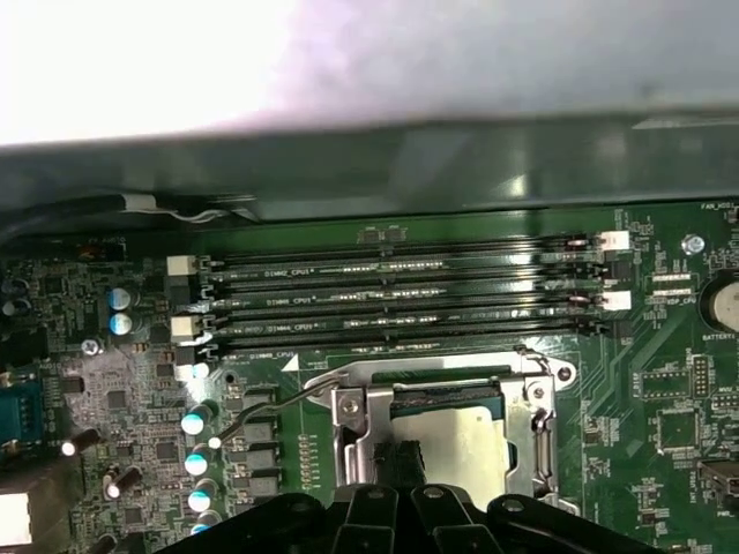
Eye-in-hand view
(1) At what distance from the camera does point 642,350 appear, in meters? A rough figure will do.
Solution: 0.17 m from the camera.
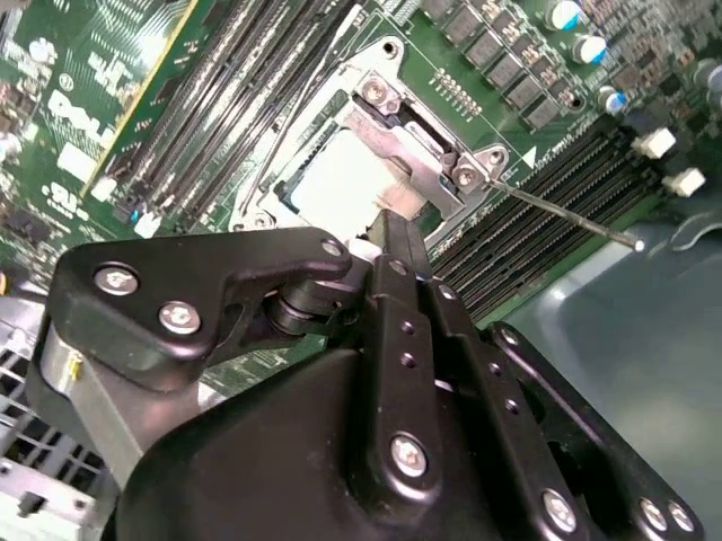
(2) At what distance from the camera does point 178,277 appear, in meters? A rough figure will do.
Solution: 0.08 m from the camera.
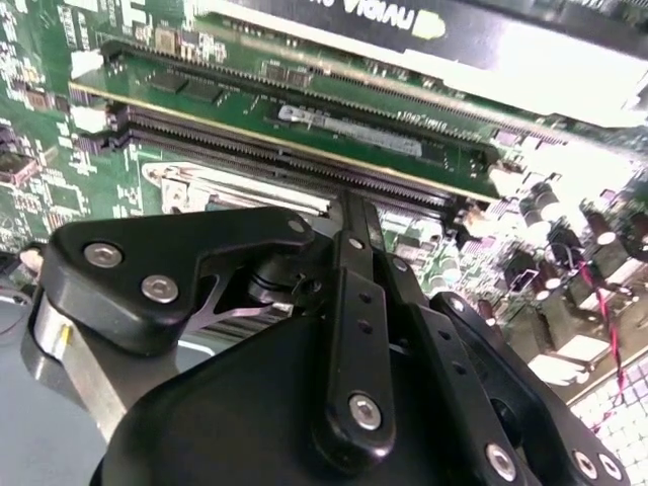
(3) At what distance from the camera does point 163,381 appear, in meters? A rough figure will do.
Solution: 0.07 m from the camera.
